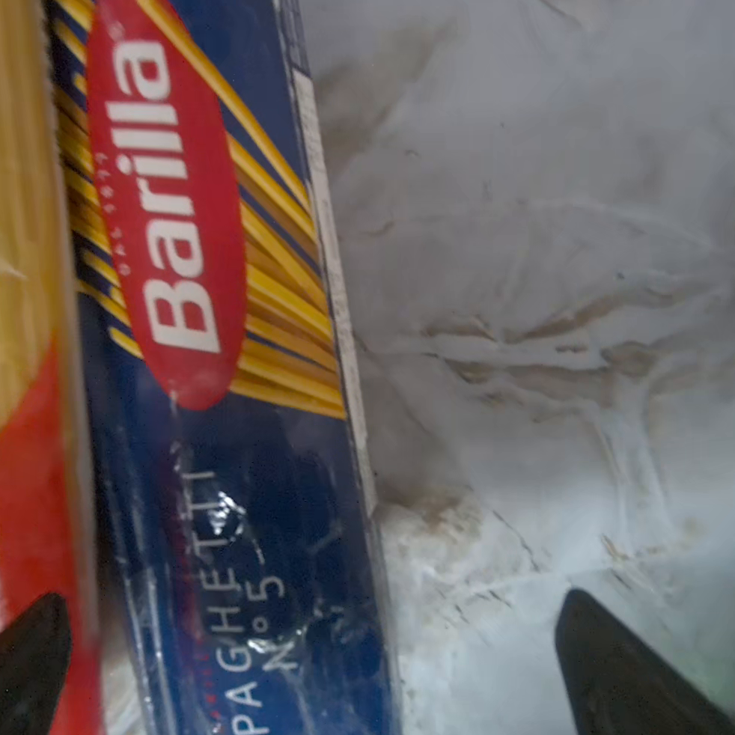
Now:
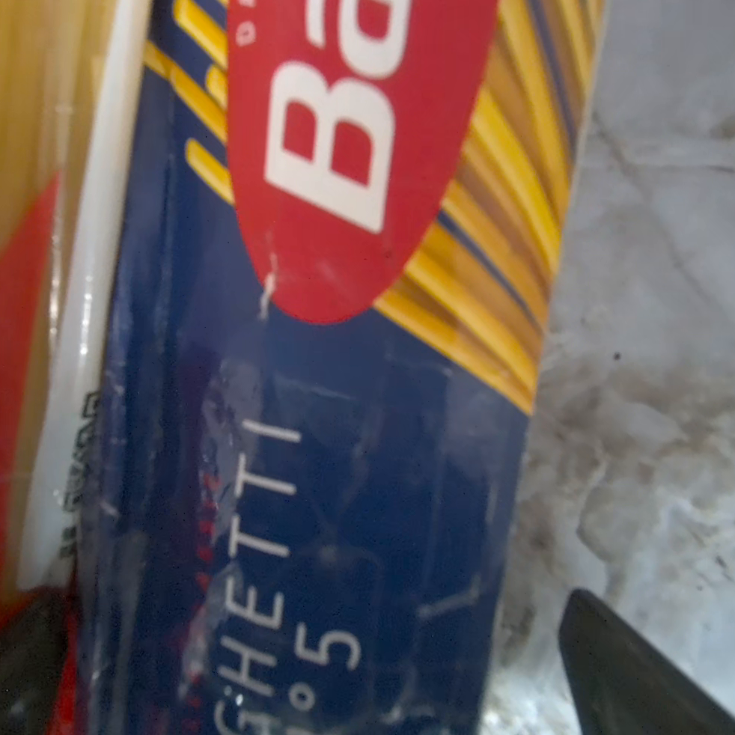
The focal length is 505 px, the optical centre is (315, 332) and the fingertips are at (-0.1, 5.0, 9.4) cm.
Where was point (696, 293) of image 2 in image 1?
[422, 431]
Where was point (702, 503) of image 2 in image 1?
[441, 569]
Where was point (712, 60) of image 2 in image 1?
[416, 290]
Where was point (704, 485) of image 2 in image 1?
[441, 556]
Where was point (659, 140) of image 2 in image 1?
[389, 338]
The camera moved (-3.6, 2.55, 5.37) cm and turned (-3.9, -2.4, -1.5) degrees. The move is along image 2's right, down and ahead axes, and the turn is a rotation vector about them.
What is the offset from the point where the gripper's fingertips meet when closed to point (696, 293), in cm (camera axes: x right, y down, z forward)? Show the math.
Match in image 1: (422, 431)
Lens distortion: small
With the camera's turn undone = (422, 431) rotated by (3.9, 2.4, 1.5) degrees = (441, 400)
Parallax in x = 441 - 696 = -255 px
Pixels from centre = 441 - 315 = 126 px
Depth = (focal length × move right - pixels from centre × move ahead) / parallax = (505 × (-3.6) - 126 × 5.37) / (-255) = (-1818 - 676.62) / (-255) = -2494.62 / (-255) = 9.8 cm
Right of the camera = (x - centre x) × depth / focal length = (696 - 315) × 9.8 / 505 = 7.4 cm
Down from the camera = (y - centre y) × depth / focal length = (293 - 332) × 9.8 / 505 = -0.8 cm
Offset = (right, down, depth) - fingertips = (7.4, -0.8, 9.8) - (-0.1, 5.0, 9.4) = (7.5, -5.8, 0.4) cm
Would the fingertips close on that exact spot? no
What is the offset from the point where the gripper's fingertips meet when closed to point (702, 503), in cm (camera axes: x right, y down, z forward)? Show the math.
Match in image 1: (441, 569)
Lens distortion: small
With the camera's turn undone = (441, 569) rotated by (3.9, 2.4, 1.5) degrees = (454, 534)
Parallax in x = 454 - 702 = -248 px
Pixels from centre = 454 - 315 = 139 px
Depth = (focal length × move right - pixels from centre × move ahead) / parallax = (505 × (-3.6) - 139 × 5.37) / (-248) = (-1818 - 746.43) / (-248) = -2564.43 / (-248) = 10.3 cm
Right of the camera ≈ 7.9 cm
Down from the camera ≈ 3.3 cm
Offset = (right, down, depth) - fingertips = (7.9, 3.3, 10.3) - (-0.1, 5.0, 9.4) = (8.0, -1.7, 0.9) cm
Would the fingertips close on that exact spot? no
